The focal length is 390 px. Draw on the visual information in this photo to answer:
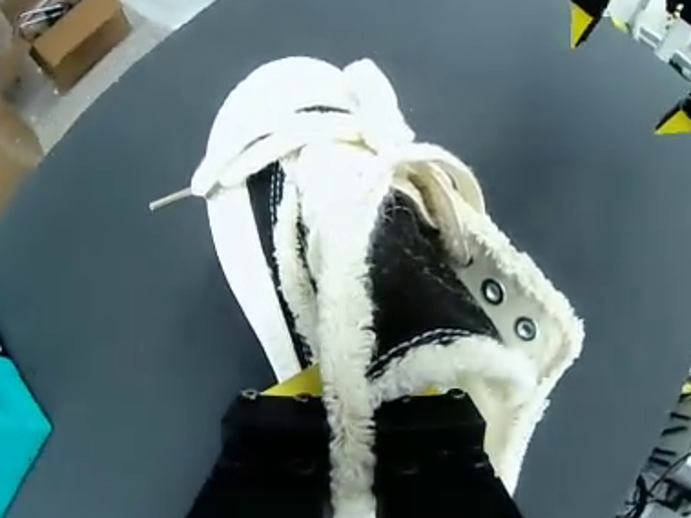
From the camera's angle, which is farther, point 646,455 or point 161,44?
point 161,44

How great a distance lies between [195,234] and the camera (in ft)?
1.031

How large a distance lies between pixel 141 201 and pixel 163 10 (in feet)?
1.740

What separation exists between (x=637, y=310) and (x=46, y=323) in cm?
55.8

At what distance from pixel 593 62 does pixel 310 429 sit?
1.679ft

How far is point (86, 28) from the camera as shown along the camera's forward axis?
3.605 ft

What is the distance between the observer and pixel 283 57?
37.1cm

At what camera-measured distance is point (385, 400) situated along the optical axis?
89mm

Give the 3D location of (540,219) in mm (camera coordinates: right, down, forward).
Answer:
(170, -31, 305)

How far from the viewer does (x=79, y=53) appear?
1.274 metres

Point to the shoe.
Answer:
[371, 265]

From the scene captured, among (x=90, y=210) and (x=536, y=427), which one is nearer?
(x=536, y=427)

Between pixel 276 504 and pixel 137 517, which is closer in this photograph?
pixel 276 504

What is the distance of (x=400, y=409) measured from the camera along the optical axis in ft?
0.283

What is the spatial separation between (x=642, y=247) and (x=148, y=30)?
6.587 ft

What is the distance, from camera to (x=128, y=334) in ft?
0.951

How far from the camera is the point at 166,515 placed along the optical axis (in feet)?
0.790

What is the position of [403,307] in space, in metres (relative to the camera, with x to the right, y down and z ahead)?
(0.015, 0.012, 0.097)
